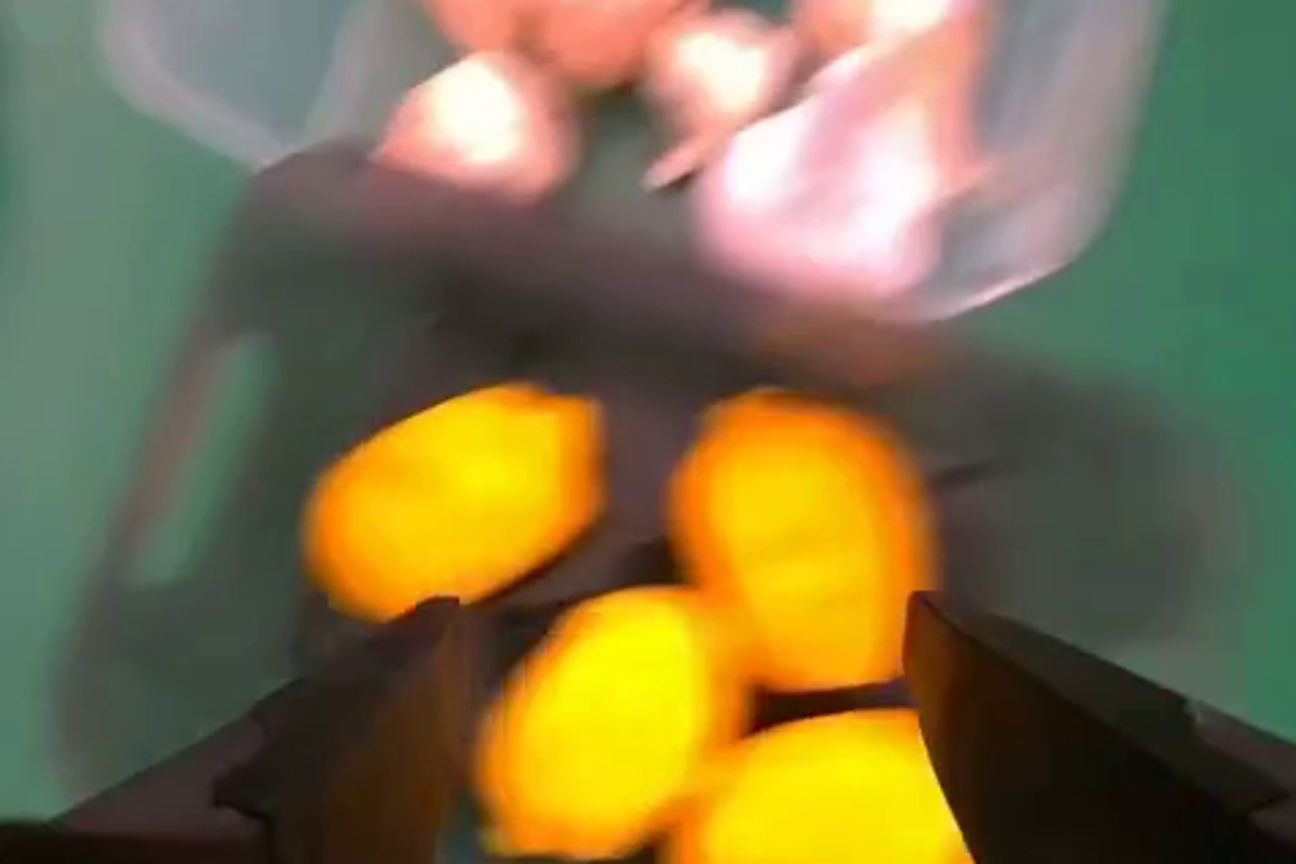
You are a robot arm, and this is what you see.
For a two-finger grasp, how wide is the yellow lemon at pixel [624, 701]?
Just about 4.7 cm.

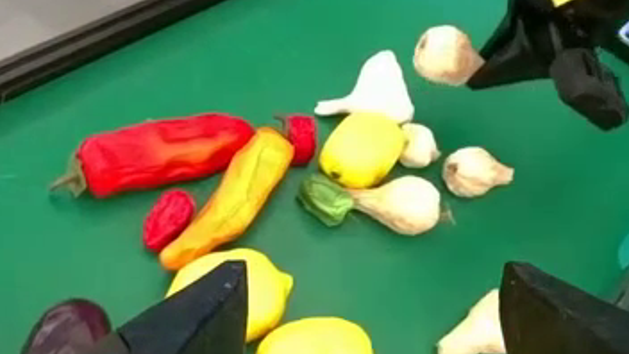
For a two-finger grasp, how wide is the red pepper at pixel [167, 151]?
Just about 4.1 cm.

